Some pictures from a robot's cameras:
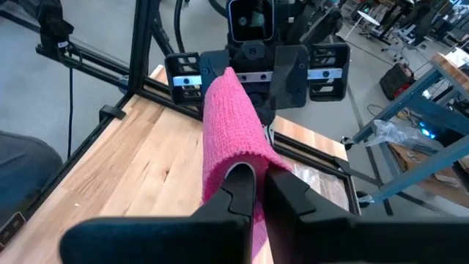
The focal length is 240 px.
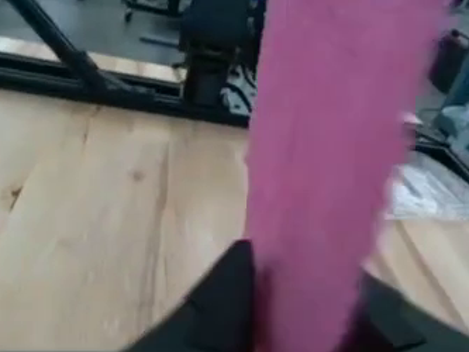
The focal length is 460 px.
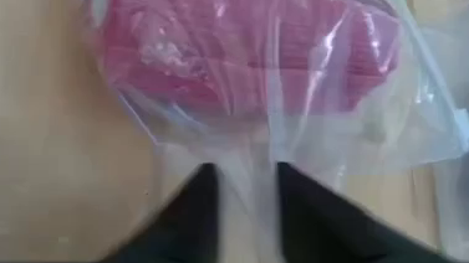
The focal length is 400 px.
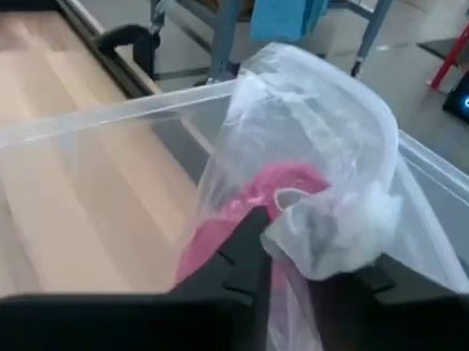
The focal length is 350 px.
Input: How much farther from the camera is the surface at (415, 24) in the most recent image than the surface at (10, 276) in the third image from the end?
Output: 124.4 inches.
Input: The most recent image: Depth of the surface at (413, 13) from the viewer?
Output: About 150.6 inches.
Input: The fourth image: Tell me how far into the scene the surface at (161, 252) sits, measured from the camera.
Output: About 10.7 inches.
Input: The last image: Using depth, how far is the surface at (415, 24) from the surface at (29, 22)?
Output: About 154.2 inches.
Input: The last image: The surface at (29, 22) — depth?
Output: About 19.1 inches.
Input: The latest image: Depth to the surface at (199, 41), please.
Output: About 83.5 inches.
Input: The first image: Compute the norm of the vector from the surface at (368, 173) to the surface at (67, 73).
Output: About 97.5 inches.
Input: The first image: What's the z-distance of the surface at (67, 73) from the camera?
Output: About 62.3 inches.
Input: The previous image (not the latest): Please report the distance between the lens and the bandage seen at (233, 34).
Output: About 4.2 inches.
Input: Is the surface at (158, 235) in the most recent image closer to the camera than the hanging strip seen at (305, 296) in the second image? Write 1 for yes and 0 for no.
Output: 0
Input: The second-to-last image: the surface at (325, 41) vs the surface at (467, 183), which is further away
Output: The surface at (467, 183).
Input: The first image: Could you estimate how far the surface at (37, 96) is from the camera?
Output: About 54.8 inches.
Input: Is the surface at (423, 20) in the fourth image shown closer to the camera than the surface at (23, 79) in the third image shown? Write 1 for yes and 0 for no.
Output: 0
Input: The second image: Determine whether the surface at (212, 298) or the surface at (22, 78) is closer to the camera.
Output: The surface at (212, 298).
